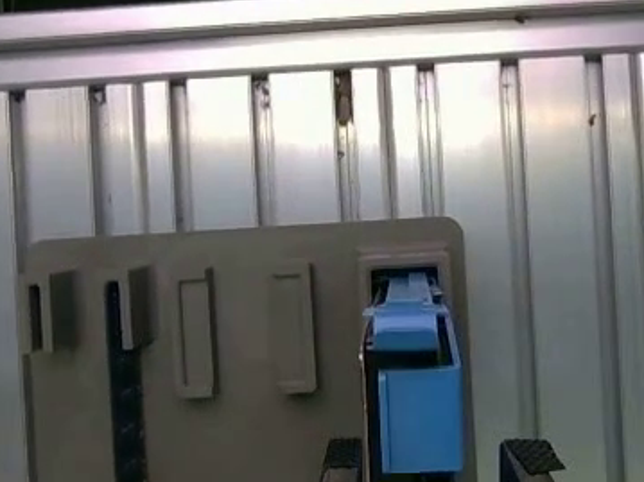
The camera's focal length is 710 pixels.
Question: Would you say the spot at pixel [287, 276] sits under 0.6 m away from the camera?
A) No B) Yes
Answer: B) Yes

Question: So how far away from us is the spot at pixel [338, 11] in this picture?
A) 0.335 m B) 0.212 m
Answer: A) 0.335 m

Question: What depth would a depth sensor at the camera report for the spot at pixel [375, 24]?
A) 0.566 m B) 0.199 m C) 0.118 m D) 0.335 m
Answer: D) 0.335 m

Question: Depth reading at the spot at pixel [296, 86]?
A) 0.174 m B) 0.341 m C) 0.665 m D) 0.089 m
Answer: B) 0.341 m

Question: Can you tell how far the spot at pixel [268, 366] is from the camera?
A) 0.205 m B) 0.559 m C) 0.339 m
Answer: C) 0.339 m

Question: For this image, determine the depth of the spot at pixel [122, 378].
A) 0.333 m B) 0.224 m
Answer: A) 0.333 m

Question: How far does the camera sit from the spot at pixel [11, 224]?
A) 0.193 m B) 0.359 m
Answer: B) 0.359 m

